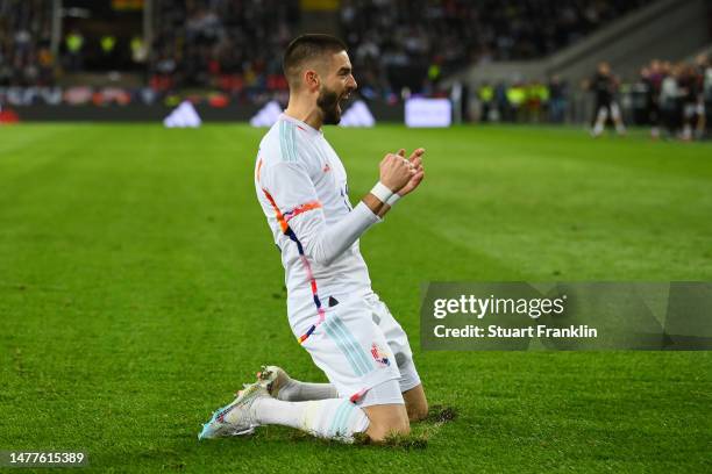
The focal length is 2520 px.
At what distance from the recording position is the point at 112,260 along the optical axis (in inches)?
950

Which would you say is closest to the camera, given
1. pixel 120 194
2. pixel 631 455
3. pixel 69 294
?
pixel 631 455

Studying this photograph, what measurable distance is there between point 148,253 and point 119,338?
848cm

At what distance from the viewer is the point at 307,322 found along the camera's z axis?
1170 centimetres

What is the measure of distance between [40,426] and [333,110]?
2072 millimetres

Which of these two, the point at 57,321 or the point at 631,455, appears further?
the point at 57,321

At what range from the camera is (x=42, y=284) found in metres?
21.3

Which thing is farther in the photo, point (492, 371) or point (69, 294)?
point (69, 294)

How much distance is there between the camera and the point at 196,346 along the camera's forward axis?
16.2 m

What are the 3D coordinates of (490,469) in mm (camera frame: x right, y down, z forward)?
(570, 990, 10687)

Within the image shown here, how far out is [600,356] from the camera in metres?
16.0

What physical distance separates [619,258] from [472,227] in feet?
17.6

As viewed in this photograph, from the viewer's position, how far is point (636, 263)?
23719 mm

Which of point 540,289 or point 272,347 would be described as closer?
point 540,289

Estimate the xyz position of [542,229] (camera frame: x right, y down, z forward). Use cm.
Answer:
(217, -9, 2922)

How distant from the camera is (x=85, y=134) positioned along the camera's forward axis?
251 ft

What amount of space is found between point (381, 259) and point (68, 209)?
984cm

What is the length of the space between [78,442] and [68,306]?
25.6 ft

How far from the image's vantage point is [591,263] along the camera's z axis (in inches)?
934

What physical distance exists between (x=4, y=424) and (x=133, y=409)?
37.4 inches

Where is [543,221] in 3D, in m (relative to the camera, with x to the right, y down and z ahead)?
(2.31, -0.19, 30.94)

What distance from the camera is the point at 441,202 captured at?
117 ft

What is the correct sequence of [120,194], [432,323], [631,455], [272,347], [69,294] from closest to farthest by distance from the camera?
[631,455] < [432,323] < [272,347] < [69,294] < [120,194]
